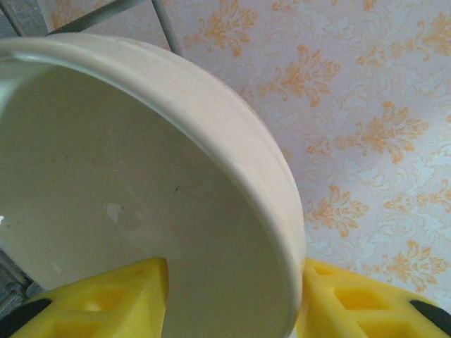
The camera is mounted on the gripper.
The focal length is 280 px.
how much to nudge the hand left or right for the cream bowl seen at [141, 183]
left 39 millimeters

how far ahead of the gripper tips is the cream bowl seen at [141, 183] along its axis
39 millimeters

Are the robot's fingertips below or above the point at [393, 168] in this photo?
below

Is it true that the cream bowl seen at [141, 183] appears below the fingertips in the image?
no

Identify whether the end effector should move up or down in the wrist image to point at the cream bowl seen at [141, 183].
up

